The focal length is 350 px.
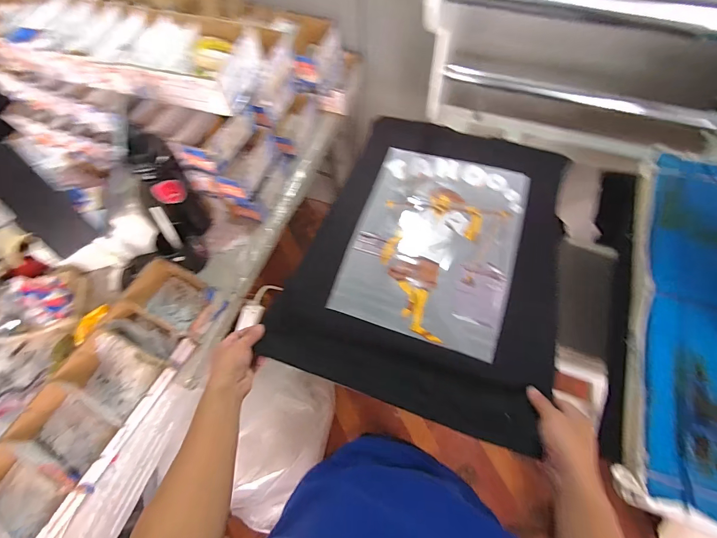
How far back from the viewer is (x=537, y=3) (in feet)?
2.700

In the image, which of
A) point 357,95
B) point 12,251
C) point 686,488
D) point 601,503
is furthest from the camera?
point 357,95

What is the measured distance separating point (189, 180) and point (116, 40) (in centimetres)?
29.2

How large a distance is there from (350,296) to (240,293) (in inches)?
12.49

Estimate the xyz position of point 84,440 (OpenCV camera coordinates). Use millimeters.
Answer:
(-502, 314, 649)

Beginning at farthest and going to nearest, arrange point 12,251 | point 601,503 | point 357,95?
point 357,95, point 12,251, point 601,503

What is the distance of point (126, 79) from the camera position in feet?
2.198

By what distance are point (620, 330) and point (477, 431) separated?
0.322m

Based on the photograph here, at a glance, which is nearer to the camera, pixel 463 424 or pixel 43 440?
pixel 463 424

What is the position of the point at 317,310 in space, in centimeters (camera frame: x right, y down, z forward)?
(-7.6, 7.8, 66.5)

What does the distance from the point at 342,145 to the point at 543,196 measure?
2.416ft

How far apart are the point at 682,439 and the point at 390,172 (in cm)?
62.0

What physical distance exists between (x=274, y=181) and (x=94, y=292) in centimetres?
48.2

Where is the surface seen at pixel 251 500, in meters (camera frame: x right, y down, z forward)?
(-0.282, 0.613, 0.940)

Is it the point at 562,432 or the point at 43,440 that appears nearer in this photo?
the point at 562,432

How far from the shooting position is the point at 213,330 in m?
0.752

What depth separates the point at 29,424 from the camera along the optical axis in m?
0.645

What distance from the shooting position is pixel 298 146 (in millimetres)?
932

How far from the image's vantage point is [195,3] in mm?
782

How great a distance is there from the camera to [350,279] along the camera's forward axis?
0.645 meters

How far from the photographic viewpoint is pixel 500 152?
2.457 feet

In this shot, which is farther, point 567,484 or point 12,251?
point 12,251

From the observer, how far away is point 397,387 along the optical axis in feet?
2.014
